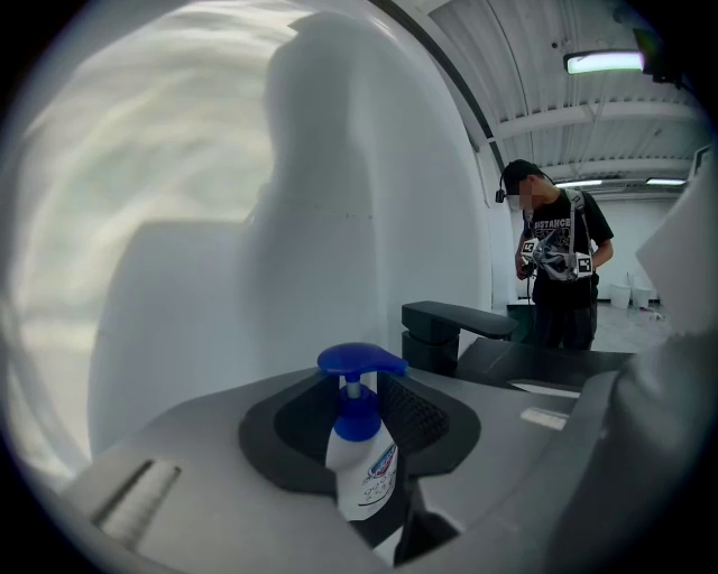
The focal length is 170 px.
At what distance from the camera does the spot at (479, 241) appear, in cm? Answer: That's 48.0 centimeters.
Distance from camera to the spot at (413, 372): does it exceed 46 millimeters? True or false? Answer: True
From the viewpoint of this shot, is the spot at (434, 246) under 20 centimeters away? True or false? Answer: False
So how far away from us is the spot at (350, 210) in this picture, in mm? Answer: 155 millimeters or so.
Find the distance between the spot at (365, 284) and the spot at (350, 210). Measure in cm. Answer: It's about 7.4 centimeters.
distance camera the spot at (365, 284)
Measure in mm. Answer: About 167 millimeters from the camera.
